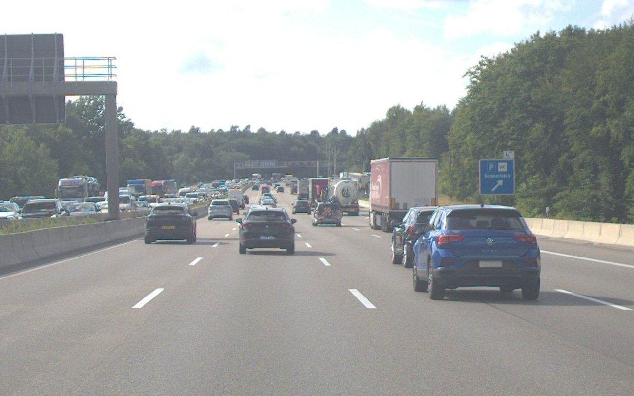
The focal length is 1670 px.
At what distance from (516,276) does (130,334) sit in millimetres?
8119

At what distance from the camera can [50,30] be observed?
79.6m

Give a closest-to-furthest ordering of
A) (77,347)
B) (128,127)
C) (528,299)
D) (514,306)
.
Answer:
1. (77,347)
2. (514,306)
3. (528,299)
4. (128,127)

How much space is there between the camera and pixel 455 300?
26.1 metres

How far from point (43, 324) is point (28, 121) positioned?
59739 mm

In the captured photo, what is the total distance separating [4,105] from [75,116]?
11.2ft

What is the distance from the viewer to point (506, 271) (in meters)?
25.2

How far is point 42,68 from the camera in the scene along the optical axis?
79.8m

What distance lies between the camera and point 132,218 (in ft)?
235

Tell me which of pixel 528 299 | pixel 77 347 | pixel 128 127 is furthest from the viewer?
pixel 128 127

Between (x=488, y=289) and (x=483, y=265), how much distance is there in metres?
1.08

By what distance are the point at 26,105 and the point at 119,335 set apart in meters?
62.0

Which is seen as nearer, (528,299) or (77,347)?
(77,347)

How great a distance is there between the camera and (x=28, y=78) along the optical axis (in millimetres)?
78291

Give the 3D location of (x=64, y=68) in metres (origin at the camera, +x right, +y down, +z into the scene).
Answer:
(-12.06, -6.16, 79.77)

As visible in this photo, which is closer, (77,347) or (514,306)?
(77,347)

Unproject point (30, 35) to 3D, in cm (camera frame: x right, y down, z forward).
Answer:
(-1366, -770, 7974)

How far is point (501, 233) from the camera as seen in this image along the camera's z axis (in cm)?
2539

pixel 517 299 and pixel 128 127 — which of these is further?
pixel 128 127

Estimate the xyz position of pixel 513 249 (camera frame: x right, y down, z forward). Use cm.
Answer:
(297, 78, 2537)

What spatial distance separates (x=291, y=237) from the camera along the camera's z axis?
5021cm

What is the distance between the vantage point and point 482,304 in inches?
1002

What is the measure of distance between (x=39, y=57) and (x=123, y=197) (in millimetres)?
7889
